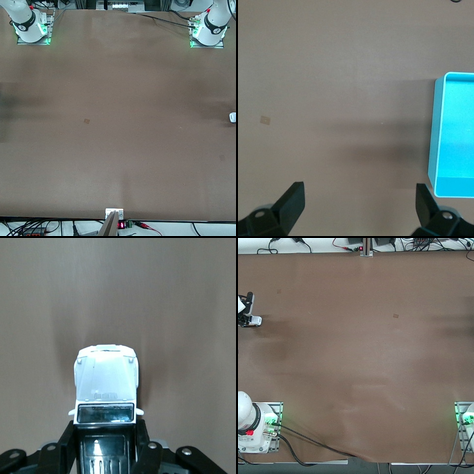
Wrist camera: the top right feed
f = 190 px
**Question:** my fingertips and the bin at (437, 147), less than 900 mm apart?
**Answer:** yes

